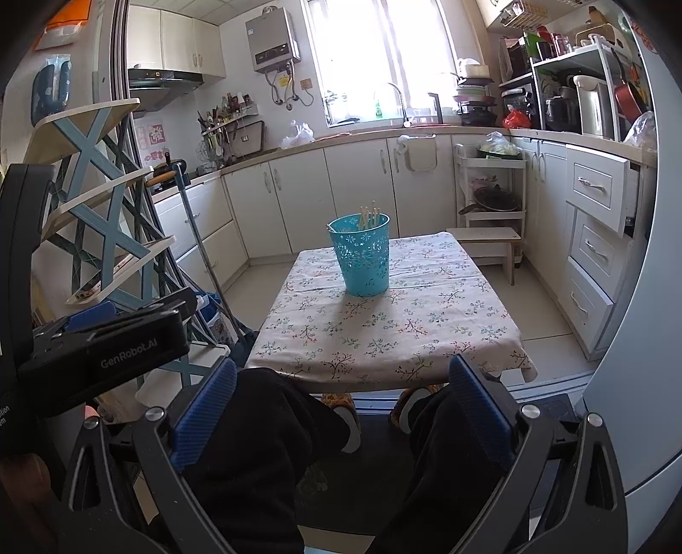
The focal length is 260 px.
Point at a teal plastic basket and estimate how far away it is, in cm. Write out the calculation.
Pixel: (361, 251)
Opposite edges: (336, 255), (388, 255)
Size in the image = 388 − 336 = 52 px
True size ≈ 11.0 cm
Distance from the camera = focal length × true size / size in the image = 260 × 11.0 / 52 = 55.0 cm
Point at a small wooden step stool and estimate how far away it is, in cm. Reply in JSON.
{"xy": [465, 235], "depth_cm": 116.9}
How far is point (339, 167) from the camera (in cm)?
143.8
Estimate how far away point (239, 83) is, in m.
1.604
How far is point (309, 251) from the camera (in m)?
0.855
